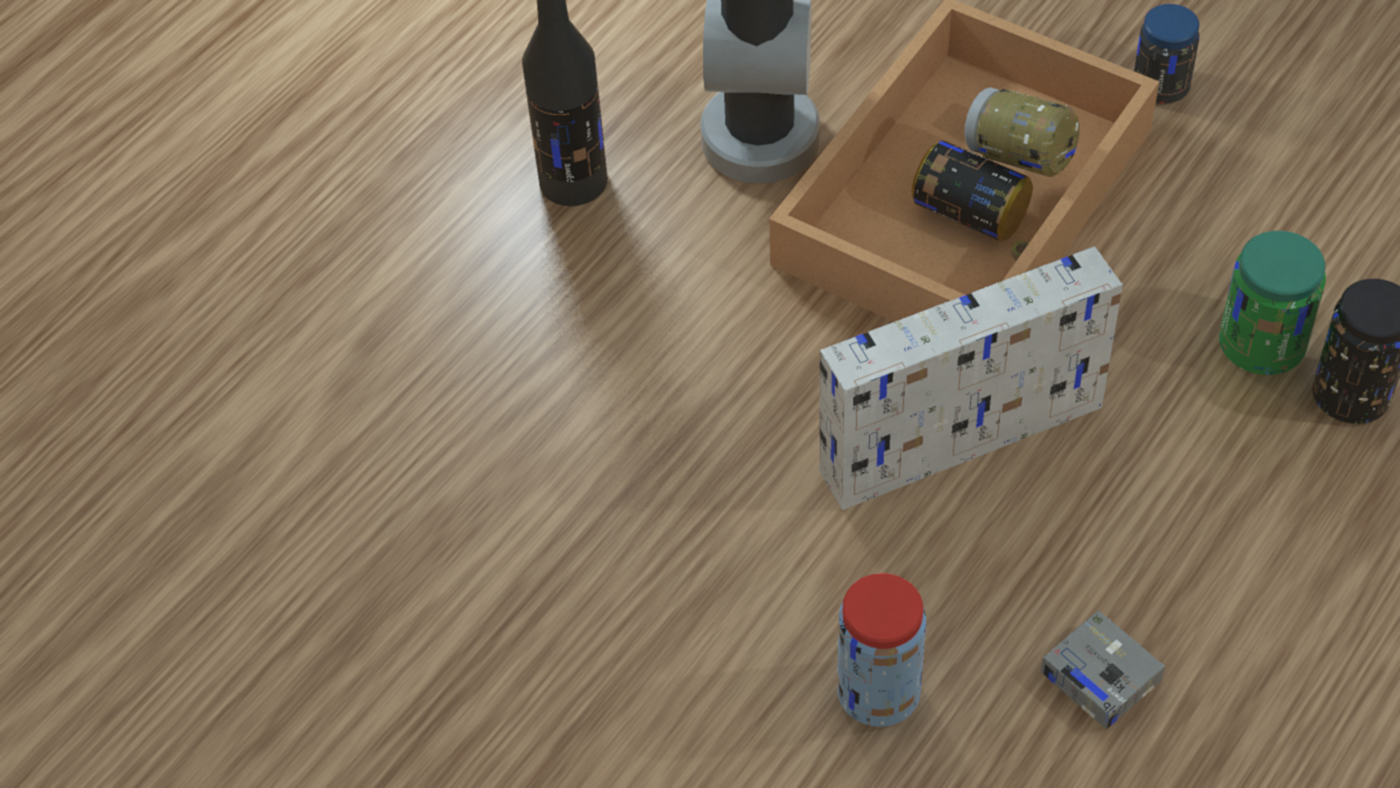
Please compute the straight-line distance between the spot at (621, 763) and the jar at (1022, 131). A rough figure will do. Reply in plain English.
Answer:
It comes to 0.8 metres.
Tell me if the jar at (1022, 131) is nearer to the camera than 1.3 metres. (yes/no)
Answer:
No.
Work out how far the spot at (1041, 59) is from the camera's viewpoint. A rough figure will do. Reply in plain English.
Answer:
It's 2.5 metres away.
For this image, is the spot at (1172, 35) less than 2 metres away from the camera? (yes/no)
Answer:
No.
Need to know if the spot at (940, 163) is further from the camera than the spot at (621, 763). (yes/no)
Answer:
Yes.
